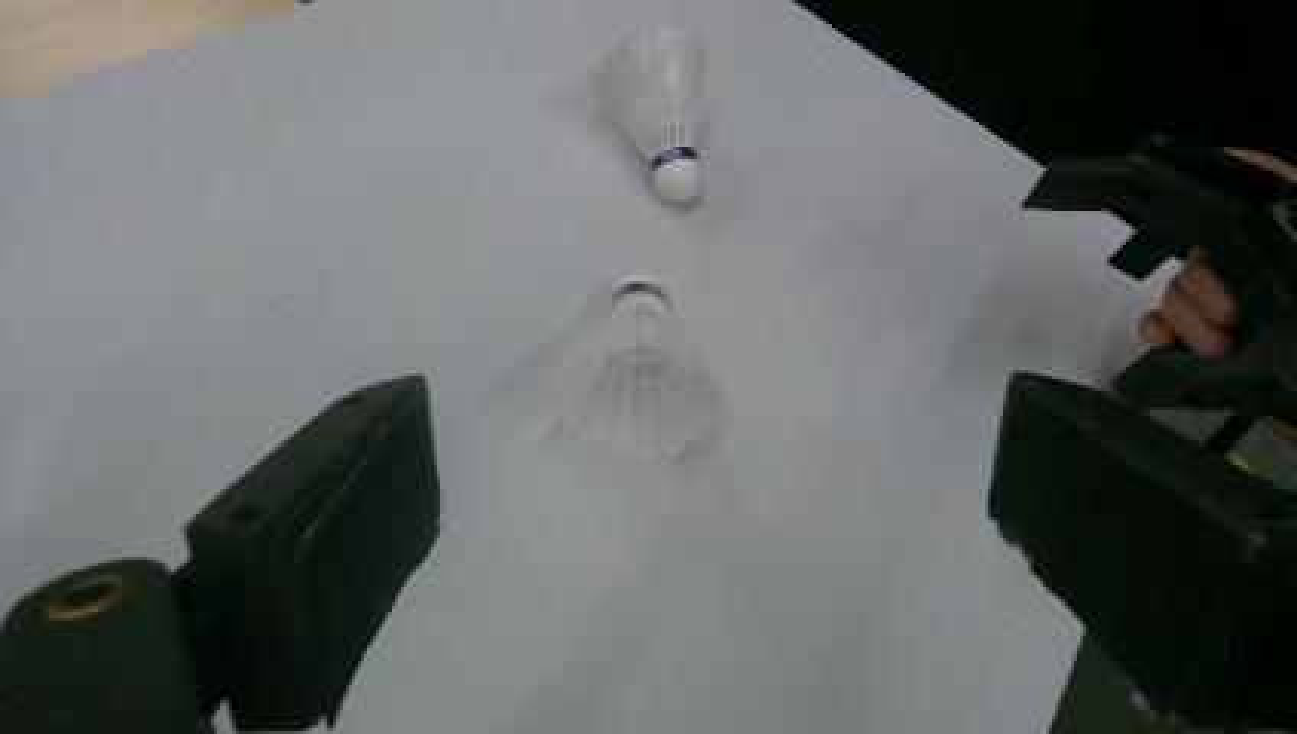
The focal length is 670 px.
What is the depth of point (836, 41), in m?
0.465
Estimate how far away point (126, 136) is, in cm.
29.1
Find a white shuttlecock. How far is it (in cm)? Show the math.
Position in the image: (650, 68)
Edge pixels: (611, 112), (696, 115)
Apparent span = √((696 − 611)² + (115 − 112)²) = 85 px
Physical span ≈ 4.6 cm
Depth = focal length × physical span / apparent span = 670 × 4.6 / 85 = 36.3 cm
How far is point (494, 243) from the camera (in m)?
0.311
